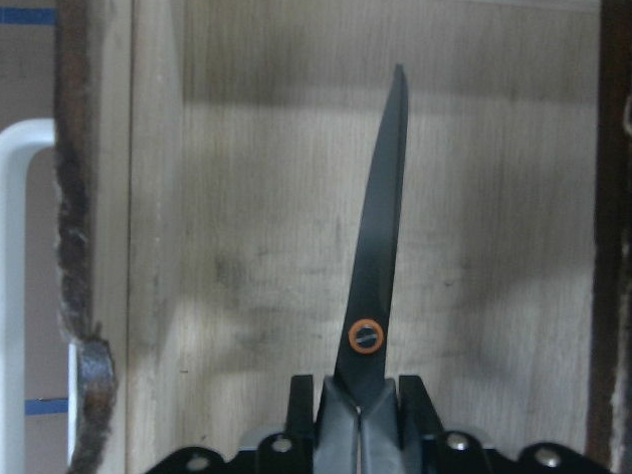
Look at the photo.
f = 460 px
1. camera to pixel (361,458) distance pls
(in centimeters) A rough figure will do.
13cm
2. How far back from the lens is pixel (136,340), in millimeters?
153mm
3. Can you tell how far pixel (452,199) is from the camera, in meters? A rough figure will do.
0.20m
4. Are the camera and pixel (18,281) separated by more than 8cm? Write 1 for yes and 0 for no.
1
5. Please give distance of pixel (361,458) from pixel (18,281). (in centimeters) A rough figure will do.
12cm
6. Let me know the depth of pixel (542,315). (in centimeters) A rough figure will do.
21cm
